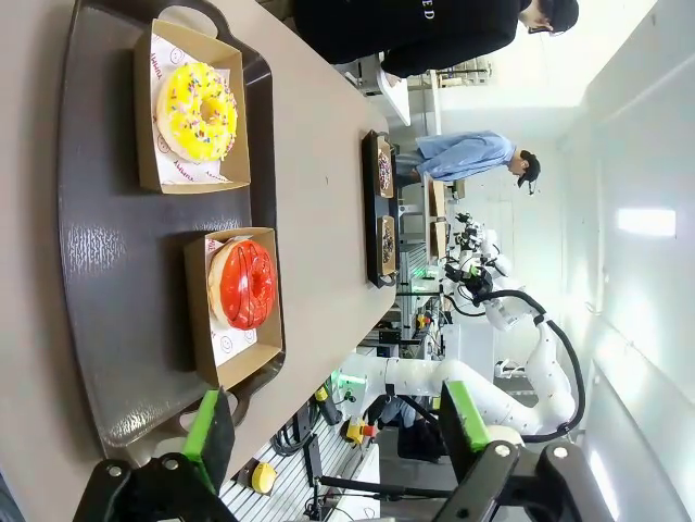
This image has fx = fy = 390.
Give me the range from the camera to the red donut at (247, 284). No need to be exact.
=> ~15 inches.
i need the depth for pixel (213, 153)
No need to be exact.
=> ~13 inches.
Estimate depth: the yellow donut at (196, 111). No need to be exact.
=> ~11 inches.
